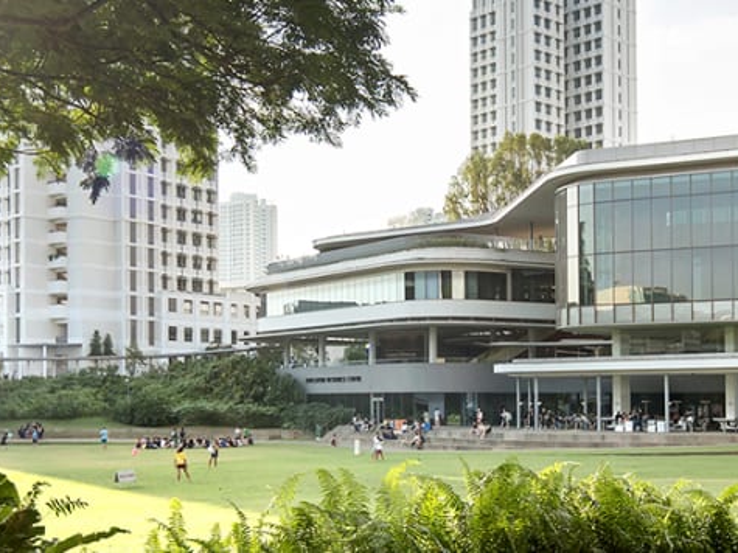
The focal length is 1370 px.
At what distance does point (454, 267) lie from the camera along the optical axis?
72674 millimetres

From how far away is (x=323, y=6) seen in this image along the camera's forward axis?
7837 mm

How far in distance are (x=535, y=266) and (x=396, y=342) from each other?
32.2 ft

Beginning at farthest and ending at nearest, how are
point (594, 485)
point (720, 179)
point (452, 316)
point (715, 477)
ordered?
point (452, 316), point (720, 179), point (715, 477), point (594, 485)

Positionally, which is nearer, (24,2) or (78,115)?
(24,2)

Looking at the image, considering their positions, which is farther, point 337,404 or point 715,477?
point 337,404

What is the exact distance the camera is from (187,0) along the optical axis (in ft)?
25.1

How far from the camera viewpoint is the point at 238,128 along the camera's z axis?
30.7ft

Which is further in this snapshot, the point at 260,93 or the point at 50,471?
the point at 50,471

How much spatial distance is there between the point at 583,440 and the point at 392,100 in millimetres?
49328

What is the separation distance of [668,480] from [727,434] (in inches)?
1010

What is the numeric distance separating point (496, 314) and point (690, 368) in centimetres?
1561

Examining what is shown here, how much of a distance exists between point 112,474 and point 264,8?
107ft

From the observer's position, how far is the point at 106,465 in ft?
146

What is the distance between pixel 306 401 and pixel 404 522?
235ft

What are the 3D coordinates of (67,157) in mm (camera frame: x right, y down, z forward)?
(-2290, -904, 10284)

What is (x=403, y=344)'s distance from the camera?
3115 inches

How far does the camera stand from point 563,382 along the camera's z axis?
69.0m

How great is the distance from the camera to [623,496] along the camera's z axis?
709 centimetres

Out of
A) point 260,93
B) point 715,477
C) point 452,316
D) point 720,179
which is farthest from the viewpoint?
point 452,316

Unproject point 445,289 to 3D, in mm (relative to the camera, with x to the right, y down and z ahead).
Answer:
(3962, 694, 72886)

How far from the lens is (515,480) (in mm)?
7105

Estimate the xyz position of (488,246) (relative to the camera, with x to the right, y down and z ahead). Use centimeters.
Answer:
(630, -161, 7364)
